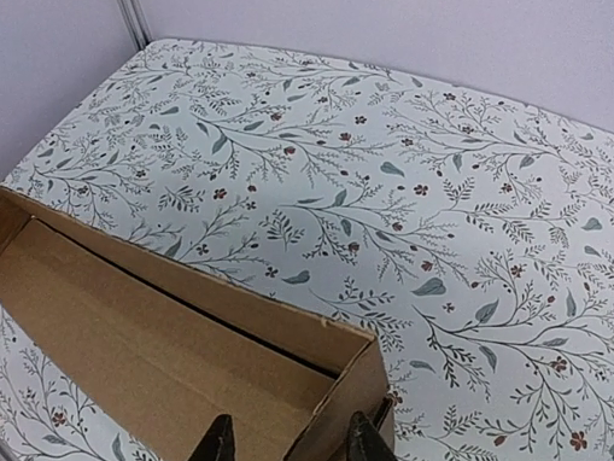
Question: Let me know the depth of the point at (3, 5). (Unit: centimeters) Format: JSON
Answer: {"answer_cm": 47.2}

Question: How far from the point at (264, 422) is the point at (405, 336) in centimeters? Format: JSON
Answer: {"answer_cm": 25.1}

Question: Is the point at (81, 59) less than 30 centimetres out from the lens? Format: JSON
Answer: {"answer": false}

